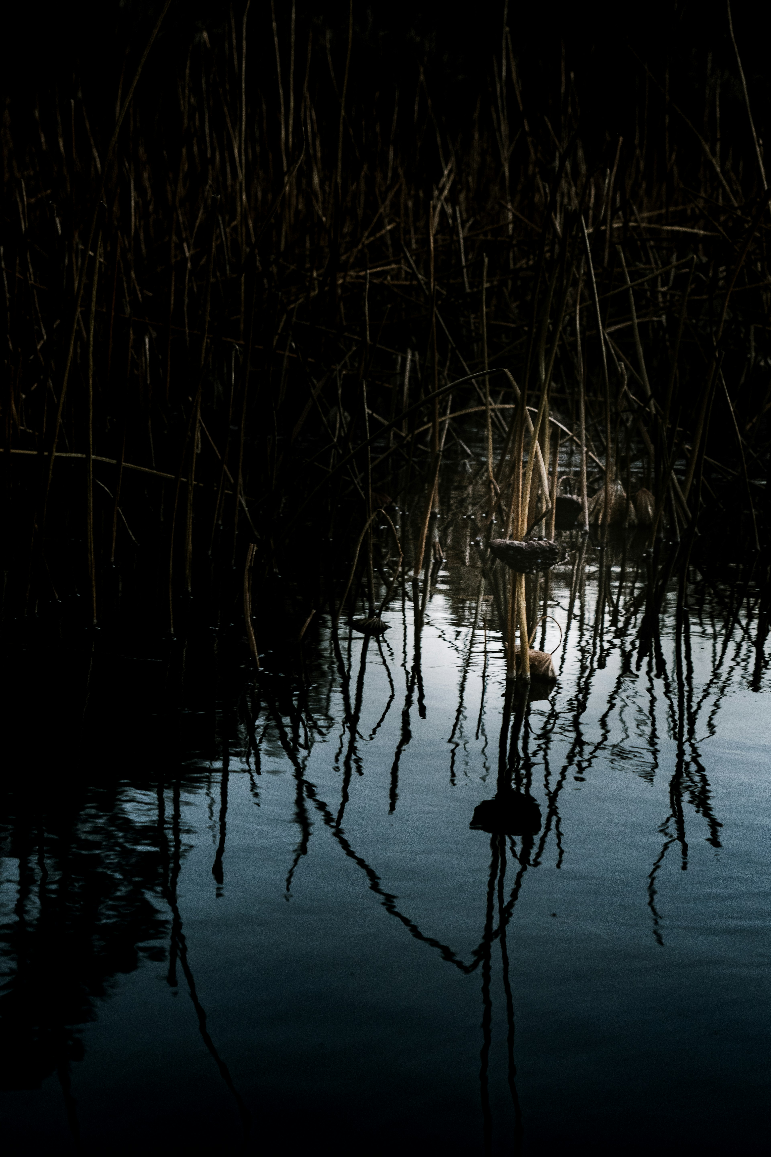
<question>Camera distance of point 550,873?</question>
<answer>171 cm.</answer>
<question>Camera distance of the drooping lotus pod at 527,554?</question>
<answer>231 cm.</answer>
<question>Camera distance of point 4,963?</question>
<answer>156 cm.</answer>
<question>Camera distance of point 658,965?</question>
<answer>158 cm.</answer>
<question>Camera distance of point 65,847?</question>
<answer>174 cm.</answer>
